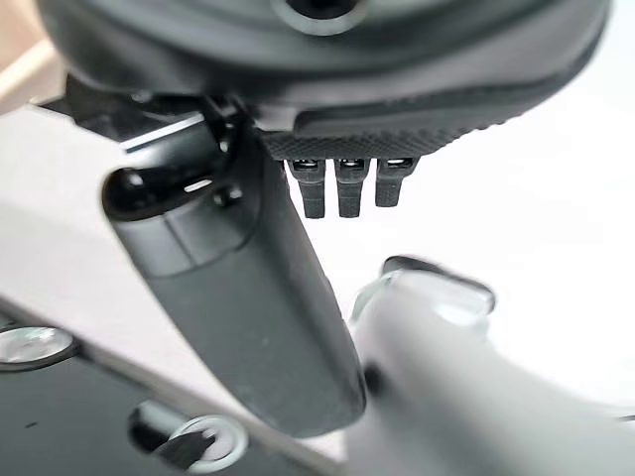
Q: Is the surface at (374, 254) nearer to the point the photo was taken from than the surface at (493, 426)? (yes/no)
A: no
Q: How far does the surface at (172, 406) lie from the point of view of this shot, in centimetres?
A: 64.8
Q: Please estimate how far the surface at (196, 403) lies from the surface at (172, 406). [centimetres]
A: 5.1
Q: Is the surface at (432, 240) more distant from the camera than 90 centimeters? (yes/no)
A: no
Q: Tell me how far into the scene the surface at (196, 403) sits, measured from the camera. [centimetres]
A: 65.6
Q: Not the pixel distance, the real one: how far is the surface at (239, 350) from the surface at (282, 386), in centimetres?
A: 1.9
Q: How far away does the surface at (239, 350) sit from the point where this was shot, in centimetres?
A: 7.0
